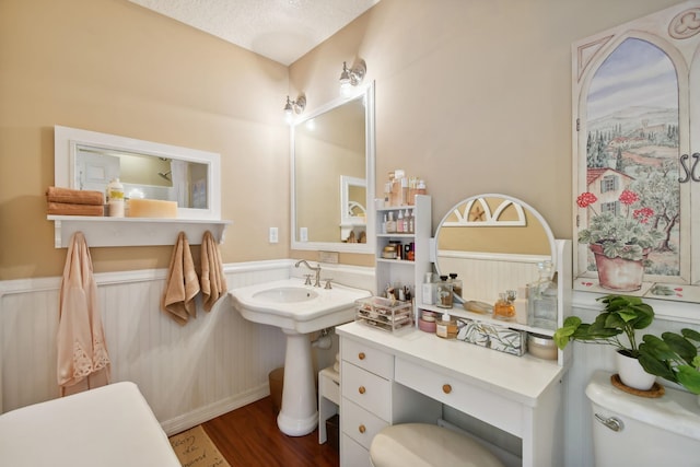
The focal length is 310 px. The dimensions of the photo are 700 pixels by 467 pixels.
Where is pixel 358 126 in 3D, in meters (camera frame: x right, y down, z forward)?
(0.06, -0.73, 2.10)

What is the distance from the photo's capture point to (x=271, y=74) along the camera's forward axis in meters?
2.54

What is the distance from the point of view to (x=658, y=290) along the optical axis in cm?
105

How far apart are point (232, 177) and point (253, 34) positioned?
3.39 feet

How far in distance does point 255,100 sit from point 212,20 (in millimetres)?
553

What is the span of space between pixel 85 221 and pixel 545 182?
2306 mm

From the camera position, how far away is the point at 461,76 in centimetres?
157

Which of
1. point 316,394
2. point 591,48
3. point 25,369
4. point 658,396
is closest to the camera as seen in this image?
point 658,396

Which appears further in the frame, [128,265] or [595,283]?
[128,265]

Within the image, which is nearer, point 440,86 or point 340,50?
point 440,86

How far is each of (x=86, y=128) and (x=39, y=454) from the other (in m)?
1.59

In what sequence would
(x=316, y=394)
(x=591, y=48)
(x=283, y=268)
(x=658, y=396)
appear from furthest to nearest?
1. (x=283, y=268)
2. (x=316, y=394)
3. (x=591, y=48)
4. (x=658, y=396)

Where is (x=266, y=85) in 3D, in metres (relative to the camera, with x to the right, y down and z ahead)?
(-0.68, -1.20, 2.50)

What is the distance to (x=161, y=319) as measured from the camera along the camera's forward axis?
1.98 metres

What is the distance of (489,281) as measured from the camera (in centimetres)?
145

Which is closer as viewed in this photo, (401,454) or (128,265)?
(401,454)

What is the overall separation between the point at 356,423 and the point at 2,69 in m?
2.46

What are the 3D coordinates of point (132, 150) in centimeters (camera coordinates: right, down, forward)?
(-132, -50, 187)

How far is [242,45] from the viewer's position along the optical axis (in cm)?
233

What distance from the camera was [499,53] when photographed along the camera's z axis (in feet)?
4.69

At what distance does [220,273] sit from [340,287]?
2.71ft

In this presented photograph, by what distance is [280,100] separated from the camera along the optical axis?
2.59 metres

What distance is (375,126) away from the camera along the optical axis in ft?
6.55
